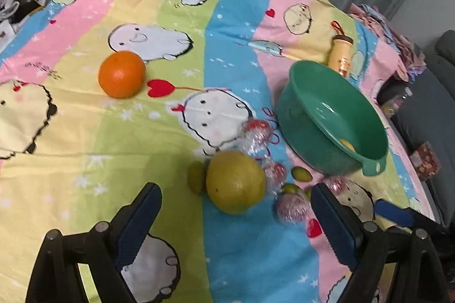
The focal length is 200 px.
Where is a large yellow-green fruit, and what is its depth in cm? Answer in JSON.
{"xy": [236, 186], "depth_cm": 16.3}
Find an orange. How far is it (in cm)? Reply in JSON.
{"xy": [122, 74], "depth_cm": 20.3}
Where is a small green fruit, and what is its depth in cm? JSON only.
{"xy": [197, 177], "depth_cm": 18.9}
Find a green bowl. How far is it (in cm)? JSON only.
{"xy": [328, 109], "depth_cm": 37.8}
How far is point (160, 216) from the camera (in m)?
0.159
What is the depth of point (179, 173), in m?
0.194
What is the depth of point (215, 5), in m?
0.414
